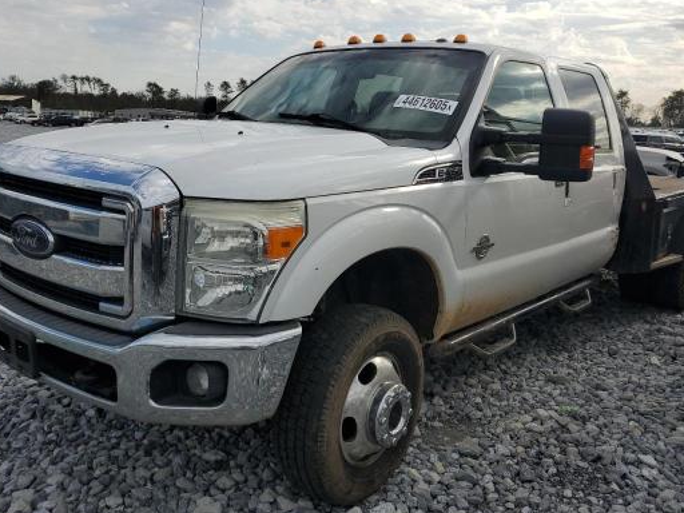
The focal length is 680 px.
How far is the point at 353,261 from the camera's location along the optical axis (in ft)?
8.63

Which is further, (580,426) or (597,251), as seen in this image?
(597,251)

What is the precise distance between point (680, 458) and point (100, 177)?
3001 millimetres

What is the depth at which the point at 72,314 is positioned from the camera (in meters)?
2.58

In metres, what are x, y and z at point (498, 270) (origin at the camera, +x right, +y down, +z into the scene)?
(0.82, 0.07, 3.56)

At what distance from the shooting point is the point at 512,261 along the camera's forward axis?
367 centimetres

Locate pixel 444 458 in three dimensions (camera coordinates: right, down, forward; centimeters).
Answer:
(49, 97, 327)

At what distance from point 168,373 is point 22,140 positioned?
1409mm

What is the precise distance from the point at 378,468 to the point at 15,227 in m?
1.79

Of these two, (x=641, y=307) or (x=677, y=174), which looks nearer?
(x=641, y=307)

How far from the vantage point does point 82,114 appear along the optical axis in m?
66.5

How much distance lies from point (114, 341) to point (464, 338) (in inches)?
70.1

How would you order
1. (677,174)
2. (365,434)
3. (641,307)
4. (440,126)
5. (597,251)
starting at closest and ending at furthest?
(365,434) < (440,126) < (597,251) < (641,307) < (677,174)

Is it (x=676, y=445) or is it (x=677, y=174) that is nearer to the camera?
(x=676, y=445)

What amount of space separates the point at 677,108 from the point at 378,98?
268 feet

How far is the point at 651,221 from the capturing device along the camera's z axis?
484 centimetres

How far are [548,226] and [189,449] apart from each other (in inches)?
91.4

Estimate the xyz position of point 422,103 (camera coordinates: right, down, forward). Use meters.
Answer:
(0.41, -0.77, 3.39)

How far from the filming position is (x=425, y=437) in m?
3.49

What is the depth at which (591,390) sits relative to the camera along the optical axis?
13.6ft

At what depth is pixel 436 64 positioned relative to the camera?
11.9 feet

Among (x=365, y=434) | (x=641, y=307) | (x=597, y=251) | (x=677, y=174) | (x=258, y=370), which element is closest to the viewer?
(x=258, y=370)

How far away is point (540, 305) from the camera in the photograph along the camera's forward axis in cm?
416
